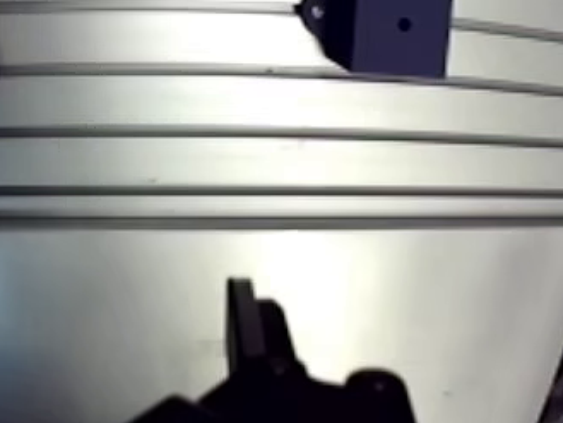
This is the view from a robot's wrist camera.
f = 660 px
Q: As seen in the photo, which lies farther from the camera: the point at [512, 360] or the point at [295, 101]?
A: That's the point at [512, 360].
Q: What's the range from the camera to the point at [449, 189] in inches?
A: Approximately 23 inches.
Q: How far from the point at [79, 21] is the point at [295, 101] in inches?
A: roughly 7 inches
